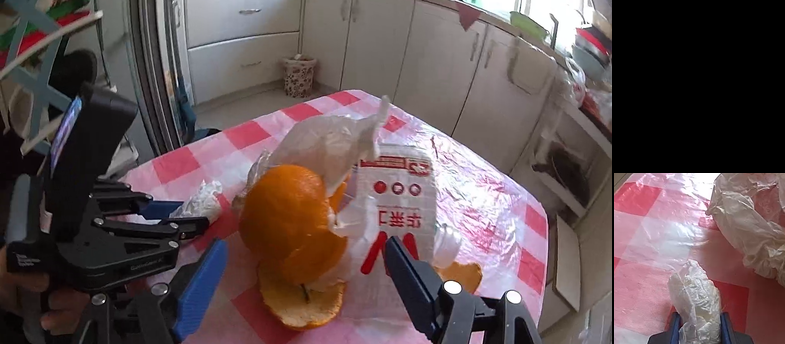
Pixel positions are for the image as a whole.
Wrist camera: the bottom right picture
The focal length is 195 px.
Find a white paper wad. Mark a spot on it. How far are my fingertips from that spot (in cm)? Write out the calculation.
Where the fingertips would meet: at (697, 319), depth ~ 13.1 cm
White paper wad: at (697, 313), depth ~ 10.8 cm
Forward = object depth - fingertip depth = 10.8 - 13.1 = -2.3 cm
Right of the fingertips ~ 0.0 cm
Down from the fingertips ~ -1.0 cm
Total distance = sqrt(forward**2 + right**2 + down**2) = sqrt((-2.3)**2 + 0.0**2 + (-1.0)**2) = 2.5 cm
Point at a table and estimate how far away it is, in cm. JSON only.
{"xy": [622, 266], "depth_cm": 15.6}
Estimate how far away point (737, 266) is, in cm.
16.4
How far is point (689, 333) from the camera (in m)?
0.104
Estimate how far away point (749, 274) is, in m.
0.160
